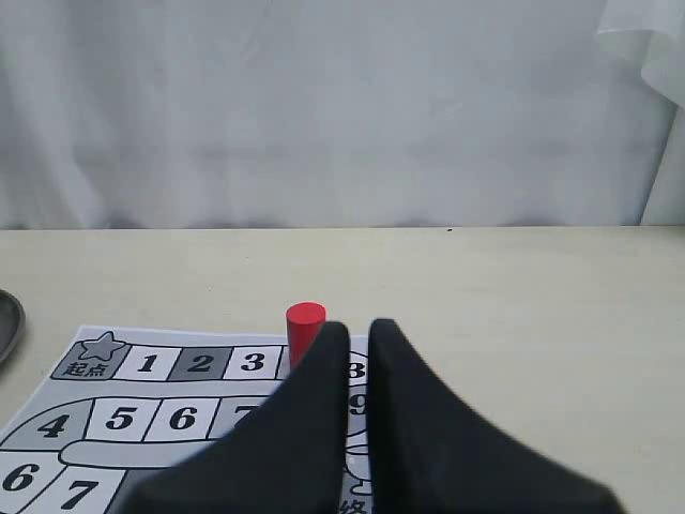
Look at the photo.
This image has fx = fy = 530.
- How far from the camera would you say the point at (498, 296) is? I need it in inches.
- approximately 22.5 in
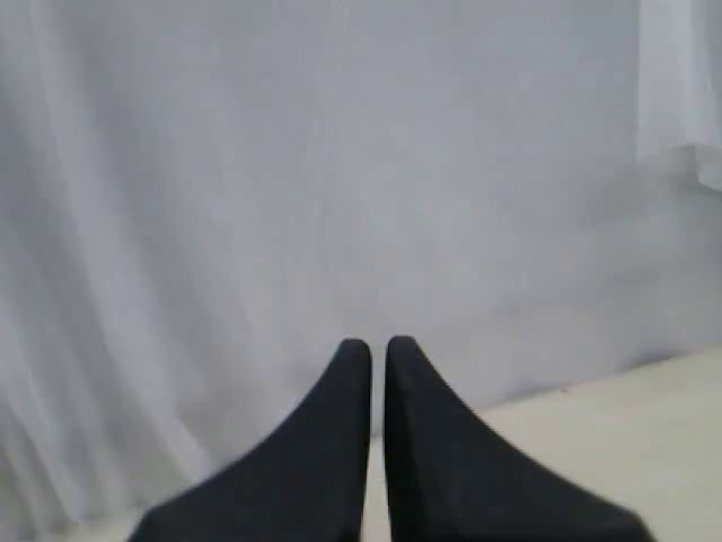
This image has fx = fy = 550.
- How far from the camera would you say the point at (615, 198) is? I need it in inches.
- approximately 27.3 in
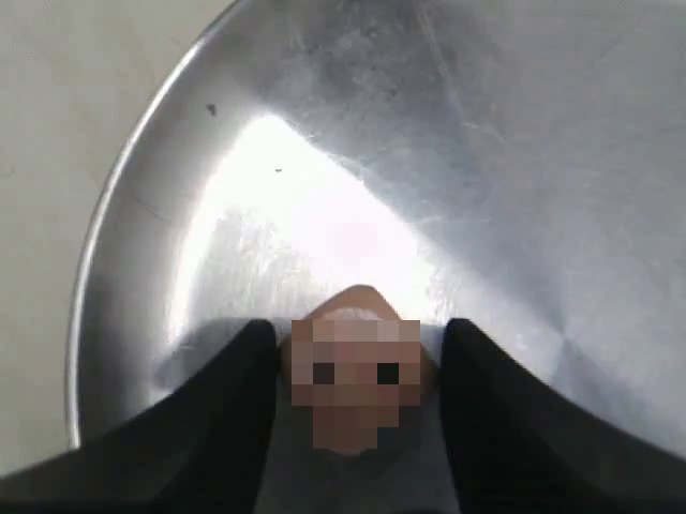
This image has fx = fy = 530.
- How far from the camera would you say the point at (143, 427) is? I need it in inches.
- approximately 2.9 in
